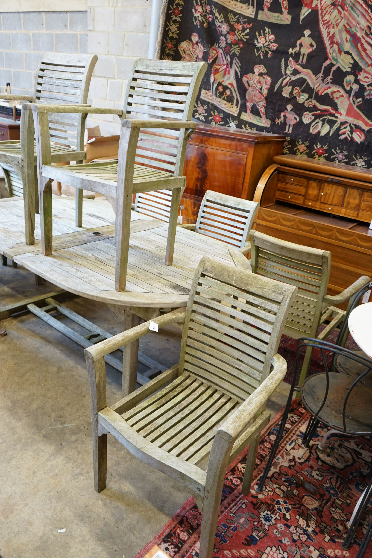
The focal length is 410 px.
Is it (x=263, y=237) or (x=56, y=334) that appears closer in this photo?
(x=263, y=237)

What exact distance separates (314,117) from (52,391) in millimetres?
2937

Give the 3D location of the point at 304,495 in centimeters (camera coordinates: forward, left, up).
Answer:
(174, -50, -92)

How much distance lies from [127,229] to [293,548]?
1398 mm

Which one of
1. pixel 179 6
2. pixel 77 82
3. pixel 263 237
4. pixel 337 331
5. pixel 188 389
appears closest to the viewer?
pixel 188 389

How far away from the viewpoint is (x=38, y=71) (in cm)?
263

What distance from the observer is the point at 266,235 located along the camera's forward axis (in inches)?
81.4

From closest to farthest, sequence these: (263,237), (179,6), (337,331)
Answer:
(263,237) → (337,331) → (179,6)

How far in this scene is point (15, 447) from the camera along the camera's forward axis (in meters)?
1.83

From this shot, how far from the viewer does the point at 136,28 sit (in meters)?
4.16

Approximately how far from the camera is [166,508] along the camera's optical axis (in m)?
1.63

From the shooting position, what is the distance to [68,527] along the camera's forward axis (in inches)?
59.6

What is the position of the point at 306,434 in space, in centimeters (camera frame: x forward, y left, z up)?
(202, -60, -77)

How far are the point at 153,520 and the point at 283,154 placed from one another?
311 centimetres

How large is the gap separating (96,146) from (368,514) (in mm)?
3501

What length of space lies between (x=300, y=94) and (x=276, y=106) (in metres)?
0.22

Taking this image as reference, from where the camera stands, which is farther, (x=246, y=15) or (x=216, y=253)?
(x=246, y=15)

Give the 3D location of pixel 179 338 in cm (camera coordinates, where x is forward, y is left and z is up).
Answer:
(288, 5, -42)

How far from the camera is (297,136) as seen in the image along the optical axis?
11.8 ft

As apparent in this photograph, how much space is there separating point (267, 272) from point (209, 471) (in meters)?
1.31

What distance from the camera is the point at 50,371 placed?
7.76 ft

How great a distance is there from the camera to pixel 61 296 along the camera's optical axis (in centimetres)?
316

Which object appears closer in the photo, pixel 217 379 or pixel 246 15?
pixel 217 379
